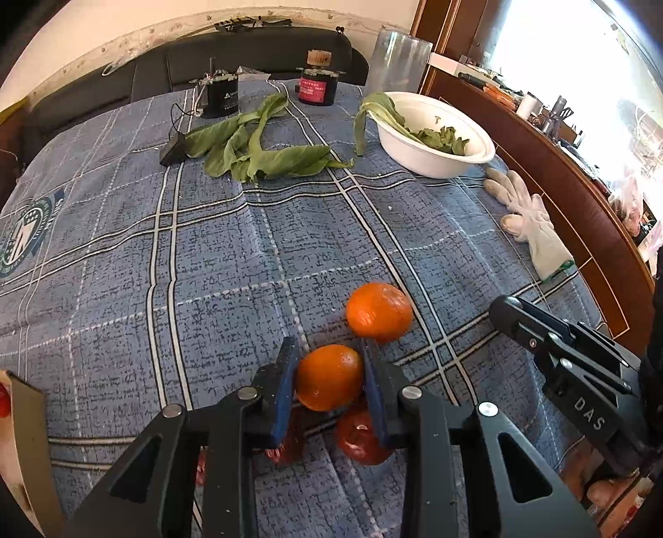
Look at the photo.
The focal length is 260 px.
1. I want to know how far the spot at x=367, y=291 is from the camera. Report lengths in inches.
Roughly 5 inches.
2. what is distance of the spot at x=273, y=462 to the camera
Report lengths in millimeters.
Roughly 97 millimeters.
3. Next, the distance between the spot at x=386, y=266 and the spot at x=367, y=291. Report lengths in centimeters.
Roughly 4 centimeters.
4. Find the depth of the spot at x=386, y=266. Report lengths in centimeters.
Roughly 17 centimeters.
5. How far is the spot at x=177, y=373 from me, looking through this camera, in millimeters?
Roughly 110 millimeters.
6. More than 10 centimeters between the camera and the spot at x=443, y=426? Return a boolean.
False
